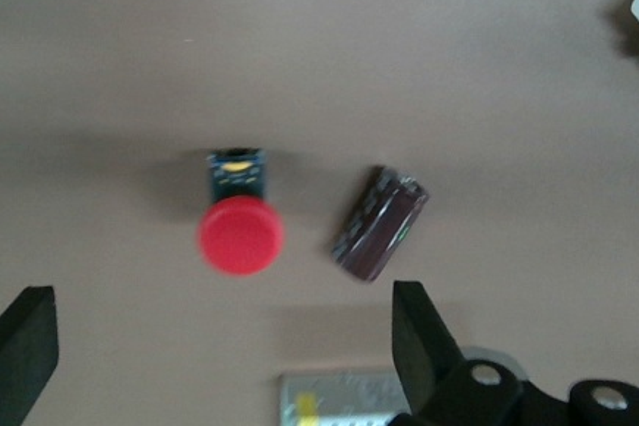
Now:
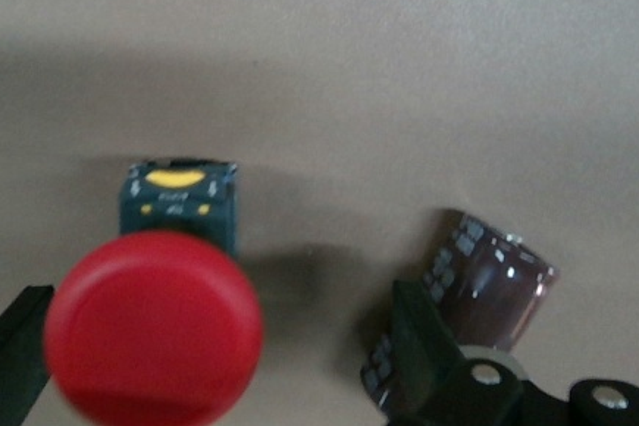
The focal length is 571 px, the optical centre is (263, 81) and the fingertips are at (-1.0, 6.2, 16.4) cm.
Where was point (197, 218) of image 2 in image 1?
[249, 184]
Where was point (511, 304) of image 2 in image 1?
[402, 214]
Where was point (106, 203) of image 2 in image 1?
[198, 174]
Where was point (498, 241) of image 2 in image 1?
[399, 182]
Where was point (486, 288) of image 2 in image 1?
[389, 208]
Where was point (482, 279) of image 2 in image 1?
[387, 203]
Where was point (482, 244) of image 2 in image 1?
[390, 184]
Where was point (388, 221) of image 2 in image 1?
[343, 173]
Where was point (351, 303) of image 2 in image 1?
[324, 218]
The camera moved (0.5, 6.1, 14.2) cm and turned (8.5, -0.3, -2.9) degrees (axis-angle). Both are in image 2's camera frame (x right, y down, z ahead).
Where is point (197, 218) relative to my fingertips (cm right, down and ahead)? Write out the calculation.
In image 1: (249, 184)
Lens distortion: small
With the camera's turn undone = (249, 184) rotated by (-8.5, 0.3, 2.9) degrees = (244, 274)
Shift in y = 274 - 218 = 56 px
Pixels from centre = 274 - 81 = 193 px
Depth = (focal length × move down - pixels from centre × move ahead) / shift = (571 × 6.1 - 193 × 14.2) / 56 = (3483.1 - 2740.6) / 56 = 742.5 / 56 = 13.3 cm
Right of the camera = (x - centre x) × depth / focal length = (197 - 263) × 13.3 / 571 = -1.5 cm
Down from the camera = (y - centre y) × depth / focal length = (218 - 81) × 13.3 / 571 = 3.2 cm
From the fingertips = (right, down, depth) - fingertips = (-1.5, 3.2, 13.3) - (-1.0, 6.2, 16.4) = (-0.5, -3.0, -3.1) cm
Between the fingers? no
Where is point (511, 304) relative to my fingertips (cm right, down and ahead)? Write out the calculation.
In image 1: (402, 214)
Lens distortion: small
With the camera's turn undone = (402, 214) rotated by (-8.5, 0.3, 2.9) degrees = (403, 315)
Shift in x = 403 - 511 = -108 px
Pixels from centre = 403 - 263 = 140 px
Depth = (focal length × move right - pixels from centre × move ahead) / shift = (571 × 0.5 - 140 × 14.2) / (-108) = (285.5 - 1988) / (-108) = -1702.5 / (-108) = 15.8 cm
Right of the camera = (x - centre x) × depth / focal length = (511 - 263) × 15.8 / 571 = 6.9 cm
Down from the camera = (y - centre y) × depth / focal length = (304 - 81) × 15.8 / 571 = 6.2 cm
From the fingertips = (right, down, depth) - fingertips = (6.9, 6.2, 15.8) - (-1.0, 6.2, 16.4) = (7.9, 0.0, -0.6) cm
Between the fingers? no
